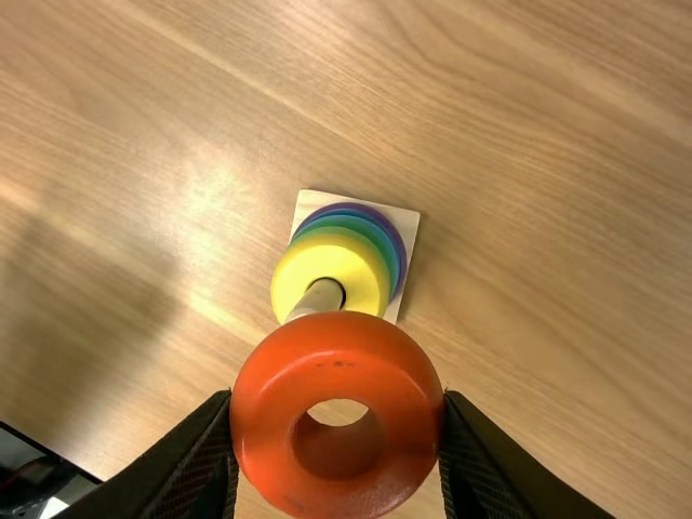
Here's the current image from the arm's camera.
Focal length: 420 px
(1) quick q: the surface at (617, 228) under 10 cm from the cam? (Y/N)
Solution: N
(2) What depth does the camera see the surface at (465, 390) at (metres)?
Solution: 0.315 m
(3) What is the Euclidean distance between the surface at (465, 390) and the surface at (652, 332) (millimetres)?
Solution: 139 mm
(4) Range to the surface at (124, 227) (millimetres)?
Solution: 317 mm
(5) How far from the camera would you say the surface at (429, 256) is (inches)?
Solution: 11.9 in
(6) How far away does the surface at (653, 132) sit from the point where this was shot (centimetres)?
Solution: 28.0 cm
